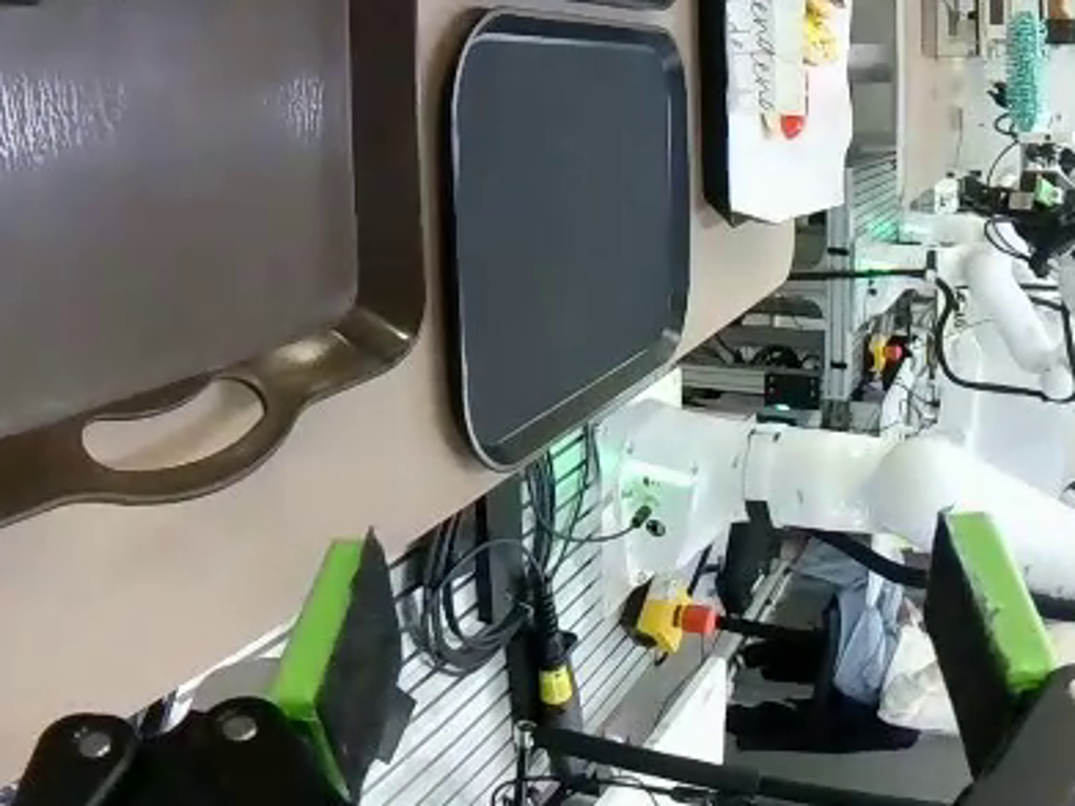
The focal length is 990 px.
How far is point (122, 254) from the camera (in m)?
0.322
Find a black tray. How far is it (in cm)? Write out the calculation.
Location: (567, 111)
Edges: (569, 23), (569, 430)
Size in pixels = 430 - 23 = 407 px
Real size ≈ 26.8 cm
Distance = focal length * real size / size in pixels = 990 * 26.8 / 407 = 65.2 cm
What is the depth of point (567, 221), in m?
0.645
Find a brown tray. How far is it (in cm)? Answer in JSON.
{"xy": [83, 207], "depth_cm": 30.5}
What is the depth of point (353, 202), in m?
0.439
